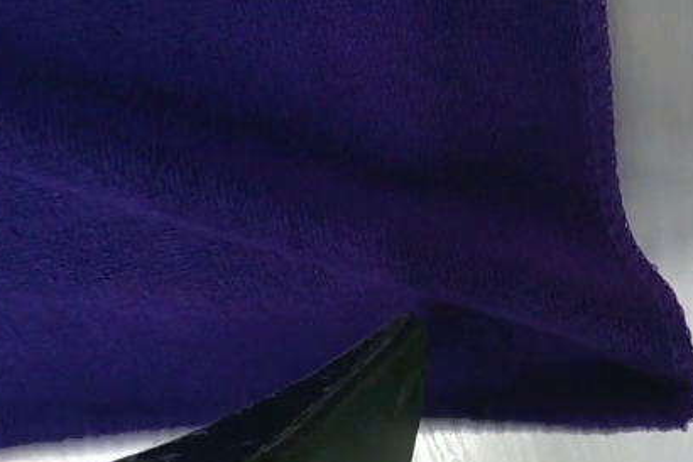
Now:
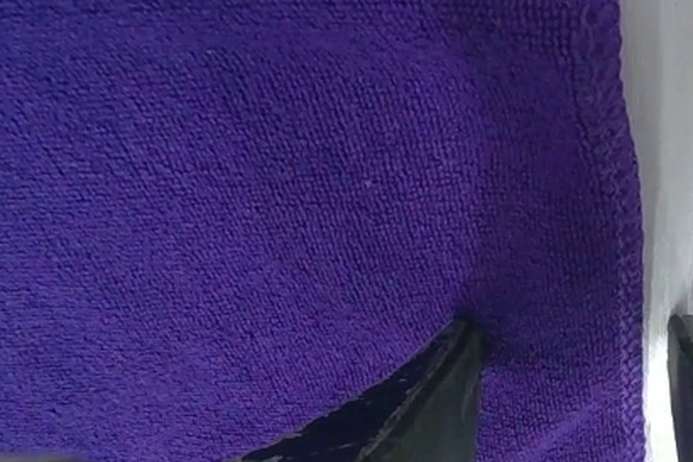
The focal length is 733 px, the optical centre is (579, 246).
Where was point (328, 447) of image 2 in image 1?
on the gripper
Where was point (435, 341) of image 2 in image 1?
on the gripper
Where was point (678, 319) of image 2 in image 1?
on the gripper
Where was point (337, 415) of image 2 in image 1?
on the gripper
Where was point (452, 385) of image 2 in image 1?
on the gripper
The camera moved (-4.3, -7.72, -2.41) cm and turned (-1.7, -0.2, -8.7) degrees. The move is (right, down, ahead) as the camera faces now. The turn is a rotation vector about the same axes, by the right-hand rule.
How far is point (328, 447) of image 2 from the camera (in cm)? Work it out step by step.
Same point in image 1: it moves with the camera, so can't triangulate
Depth ≈ 8.2 cm
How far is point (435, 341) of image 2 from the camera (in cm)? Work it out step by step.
Same point in image 1: it moves with the camera, so can't triangulate
Depth ≈ 12.6 cm
